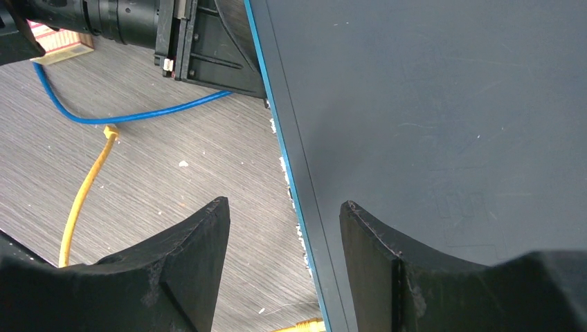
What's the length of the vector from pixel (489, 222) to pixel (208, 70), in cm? 28.1 centimetres
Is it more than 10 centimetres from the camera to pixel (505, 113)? Yes
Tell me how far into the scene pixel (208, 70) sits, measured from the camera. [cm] 27.1 centimetres
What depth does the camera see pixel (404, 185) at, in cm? 26.5 centimetres
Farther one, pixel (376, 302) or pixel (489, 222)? Pixel (489, 222)
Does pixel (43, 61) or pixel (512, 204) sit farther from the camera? Pixel (43, 61)
